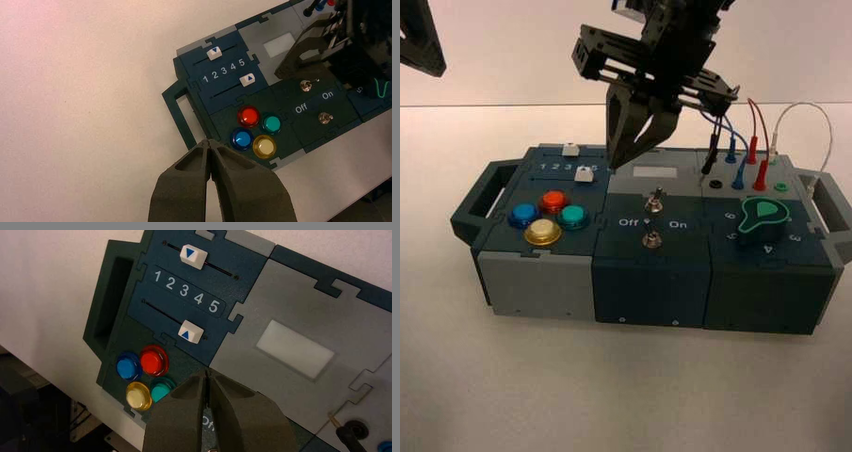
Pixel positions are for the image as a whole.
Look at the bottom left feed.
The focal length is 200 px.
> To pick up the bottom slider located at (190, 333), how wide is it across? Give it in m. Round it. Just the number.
0.02
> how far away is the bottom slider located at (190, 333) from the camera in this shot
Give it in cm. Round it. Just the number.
16
